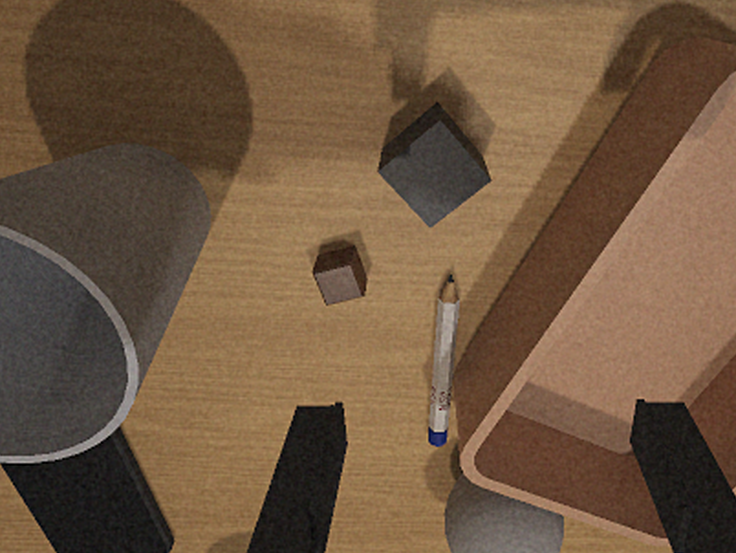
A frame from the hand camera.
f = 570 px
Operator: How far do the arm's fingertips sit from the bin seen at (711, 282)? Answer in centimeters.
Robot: That's about 19.4 cm.
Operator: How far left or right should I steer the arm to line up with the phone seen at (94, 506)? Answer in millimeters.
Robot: 218 mm left to line up with the phone seen at (94, 506).
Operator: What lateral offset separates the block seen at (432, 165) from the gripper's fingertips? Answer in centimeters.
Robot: Probably 1.6 cm left.
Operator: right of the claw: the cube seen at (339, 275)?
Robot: nope
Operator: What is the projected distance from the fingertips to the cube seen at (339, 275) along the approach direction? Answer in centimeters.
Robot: 11.7 cm.
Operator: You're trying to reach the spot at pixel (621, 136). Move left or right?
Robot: The answer is right.
